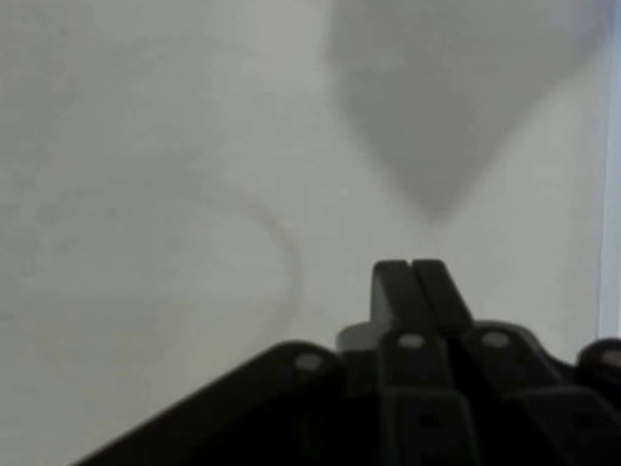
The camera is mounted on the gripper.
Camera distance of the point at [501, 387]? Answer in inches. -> 4.6 in.
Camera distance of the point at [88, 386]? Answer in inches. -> 10.2 in.
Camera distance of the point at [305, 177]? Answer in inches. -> 12.6 in.
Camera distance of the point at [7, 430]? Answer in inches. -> 9.7 in.
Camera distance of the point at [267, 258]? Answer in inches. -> 11.8 in.
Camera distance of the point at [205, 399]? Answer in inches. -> 4.3 in.
